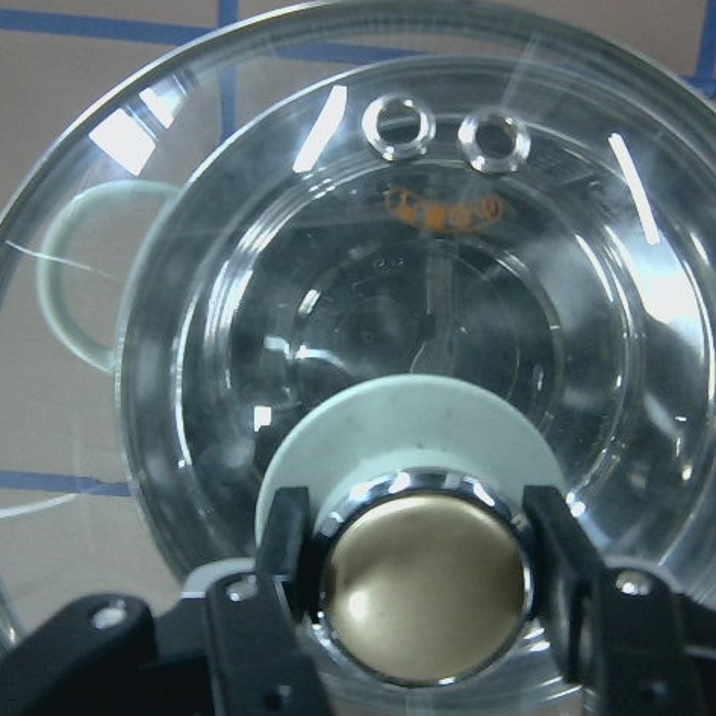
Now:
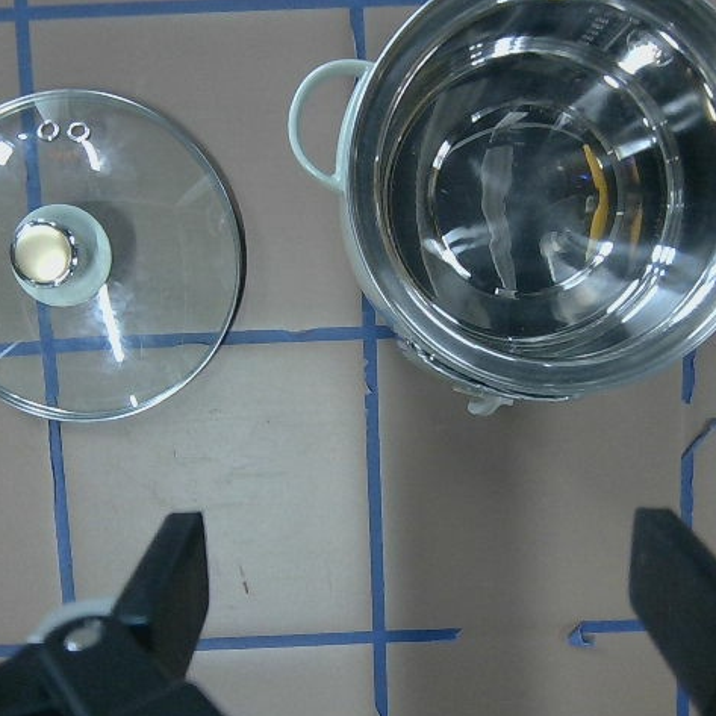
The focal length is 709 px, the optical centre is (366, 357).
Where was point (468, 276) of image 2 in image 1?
hidden
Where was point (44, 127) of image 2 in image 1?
out of view
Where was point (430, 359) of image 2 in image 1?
hidden
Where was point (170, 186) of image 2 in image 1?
out of view
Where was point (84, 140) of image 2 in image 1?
out of view
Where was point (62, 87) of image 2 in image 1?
out of view
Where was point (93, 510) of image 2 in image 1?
out of view
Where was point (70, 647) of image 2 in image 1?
on the gripper
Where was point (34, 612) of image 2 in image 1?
out of view
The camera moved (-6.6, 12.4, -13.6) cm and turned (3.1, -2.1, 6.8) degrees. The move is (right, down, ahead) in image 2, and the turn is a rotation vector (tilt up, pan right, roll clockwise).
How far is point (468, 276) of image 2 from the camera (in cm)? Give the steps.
In image 1: hidden, so can't triangulate
Depth ~ 47.8 cm
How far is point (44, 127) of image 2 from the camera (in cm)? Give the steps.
In image 1: out of view, so can't triangulate
Depth ~ 50.7 cm
